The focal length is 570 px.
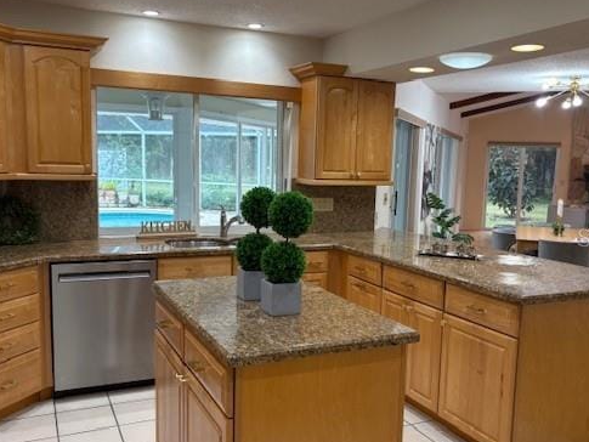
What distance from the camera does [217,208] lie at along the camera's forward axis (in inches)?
179

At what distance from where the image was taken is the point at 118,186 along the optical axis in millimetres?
4210

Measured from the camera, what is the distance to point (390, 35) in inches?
148

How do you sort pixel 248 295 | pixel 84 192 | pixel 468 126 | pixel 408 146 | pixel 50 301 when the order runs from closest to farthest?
pixel 248 295 → pixel 50 301 → pixel 84 192 → pixel 408 146 → pixel 468 126

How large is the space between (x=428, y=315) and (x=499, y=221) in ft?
33.3

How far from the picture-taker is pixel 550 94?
10.3 m

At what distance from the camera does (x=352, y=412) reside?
6.23 ft

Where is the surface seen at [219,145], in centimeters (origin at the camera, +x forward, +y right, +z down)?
(449, -59, -59)

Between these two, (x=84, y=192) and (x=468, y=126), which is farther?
(x=468, y=126)

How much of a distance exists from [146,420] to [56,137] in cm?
179

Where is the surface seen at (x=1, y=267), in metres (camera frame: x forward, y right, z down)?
(3.04, -1.55, 0.25)

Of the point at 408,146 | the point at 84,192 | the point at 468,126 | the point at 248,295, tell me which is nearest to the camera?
the point at 248,295

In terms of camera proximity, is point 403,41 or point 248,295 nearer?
point 248,295

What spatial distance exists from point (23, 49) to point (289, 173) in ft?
6.76

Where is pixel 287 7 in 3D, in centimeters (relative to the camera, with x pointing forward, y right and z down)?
(361, -4, -133)

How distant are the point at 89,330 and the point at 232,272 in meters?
0.96

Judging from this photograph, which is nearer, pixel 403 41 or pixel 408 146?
pixel 403 41

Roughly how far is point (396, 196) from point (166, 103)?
3.21 meters

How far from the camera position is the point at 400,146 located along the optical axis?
6617 mm

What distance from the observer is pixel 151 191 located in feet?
14.2

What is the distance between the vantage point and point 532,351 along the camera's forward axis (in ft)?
8.55

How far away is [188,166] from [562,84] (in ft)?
14.9

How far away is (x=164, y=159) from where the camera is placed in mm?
4316
